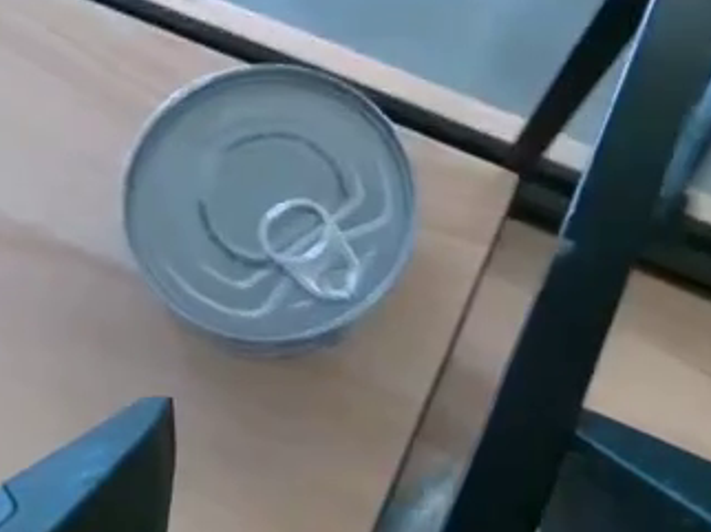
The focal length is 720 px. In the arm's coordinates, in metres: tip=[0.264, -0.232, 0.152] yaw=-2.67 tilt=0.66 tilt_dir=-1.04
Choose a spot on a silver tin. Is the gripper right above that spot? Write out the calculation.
Silver tin: pixel (268, 182)
Where the gripper would land: (343, 474)
Error right in the image: about -0.020 m
Error up in the image: about 0.081 m
Image right, in the arm's axes = (cos(yaw), sin(yaw)) = (cos(-2.67), sin(-2.67)) = (-0.891, -0.454)
Image up, in the arm's axes = (-sin(yaw), cos(yaw)) = (0.454, -0.891)
Move = error right * image right + error up * image up = -0.020 * (-0.891, -0.454) + 0.081 * (0.454, -0.891) = (0.055, -0.063) m
Goal = tip + move = (0.264, -0.232) + (0.055, -0.063) = (0.319, -0.295) m
Length of the move = sqrt(0.055^2 + (-0.063)^2) = 0.084 m
Lined up (within 0.02 m)? 0.084 >= 0.02, so no
